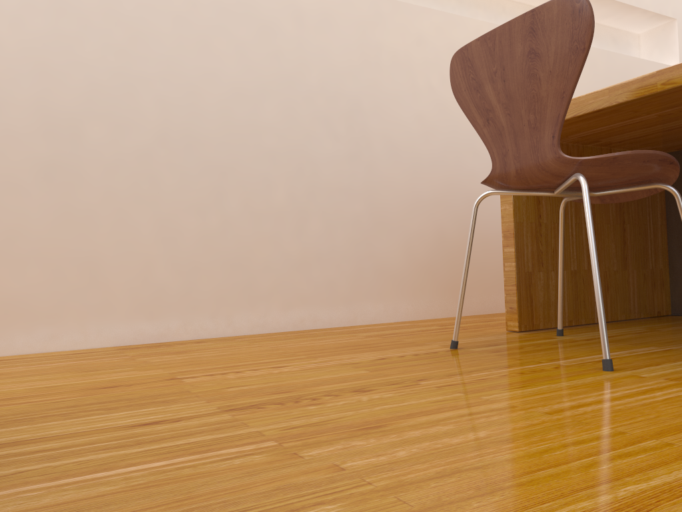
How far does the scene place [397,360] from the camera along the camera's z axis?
1.24 metres

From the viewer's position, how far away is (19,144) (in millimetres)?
1592

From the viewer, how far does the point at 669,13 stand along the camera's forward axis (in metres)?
3.10

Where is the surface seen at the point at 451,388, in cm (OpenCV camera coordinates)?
(17, 21, 92)

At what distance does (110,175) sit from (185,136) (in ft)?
0.84

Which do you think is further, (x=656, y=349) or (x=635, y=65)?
(x=635, y=65)

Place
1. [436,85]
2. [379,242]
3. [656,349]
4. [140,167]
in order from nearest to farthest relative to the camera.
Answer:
[656,349] < [140,167] < [379,242] < [436,85]

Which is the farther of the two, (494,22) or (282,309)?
(494,22)

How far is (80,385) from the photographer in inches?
42.3

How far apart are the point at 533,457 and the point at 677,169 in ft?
2.98

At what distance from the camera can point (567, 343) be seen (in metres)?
1.41

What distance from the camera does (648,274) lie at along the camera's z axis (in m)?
1.97

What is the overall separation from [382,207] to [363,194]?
0.30ft

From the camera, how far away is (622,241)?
191 cm

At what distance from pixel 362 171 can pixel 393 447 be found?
1.58 meters

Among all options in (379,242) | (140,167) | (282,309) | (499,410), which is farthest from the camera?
(379,242)

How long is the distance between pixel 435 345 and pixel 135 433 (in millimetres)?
888

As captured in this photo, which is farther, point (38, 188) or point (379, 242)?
point (379, 242)

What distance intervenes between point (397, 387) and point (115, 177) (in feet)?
3.78

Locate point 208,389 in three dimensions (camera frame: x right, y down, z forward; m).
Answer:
(-0.22, 0.22, 0.99)

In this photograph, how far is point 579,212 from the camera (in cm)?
182

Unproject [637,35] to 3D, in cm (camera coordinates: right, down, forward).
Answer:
(166, -124, 332)

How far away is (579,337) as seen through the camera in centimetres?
152
